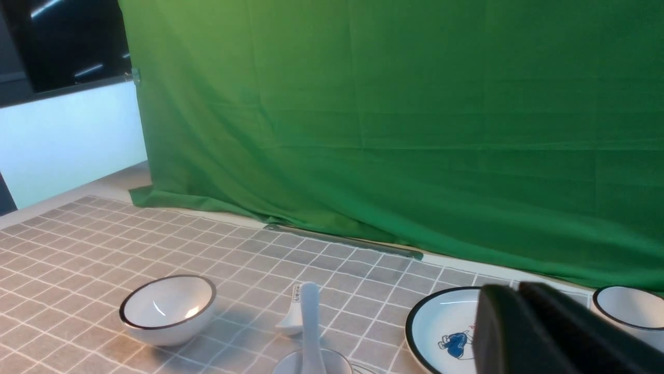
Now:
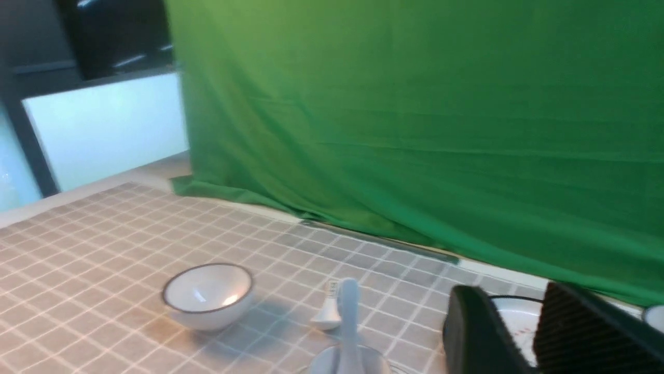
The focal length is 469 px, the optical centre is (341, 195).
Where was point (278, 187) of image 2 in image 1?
[240, 193]
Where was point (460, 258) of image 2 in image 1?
[423, 253]
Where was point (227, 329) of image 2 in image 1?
[190, 342]
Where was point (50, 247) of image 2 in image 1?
[2, 269]
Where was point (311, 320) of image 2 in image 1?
[276, 326]
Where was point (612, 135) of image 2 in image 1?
[561, 125]
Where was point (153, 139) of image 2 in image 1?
[114, 150]
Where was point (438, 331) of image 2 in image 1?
[402, 327]
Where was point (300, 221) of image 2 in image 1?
[264, 226]
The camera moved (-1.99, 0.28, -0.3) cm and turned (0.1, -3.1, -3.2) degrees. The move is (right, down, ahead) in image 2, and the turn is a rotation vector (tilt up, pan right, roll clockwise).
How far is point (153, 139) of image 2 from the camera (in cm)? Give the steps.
Match in image 1: (114, 150)
Lens distortion: small
Without the rotation = (114, 150) rotated by (-0.1, 3.1, 3.2) degrees = (147, 140)
Shift in x = 147 - 153 = -6 px, too small to triangulate
Depth ~ 192.7 cm
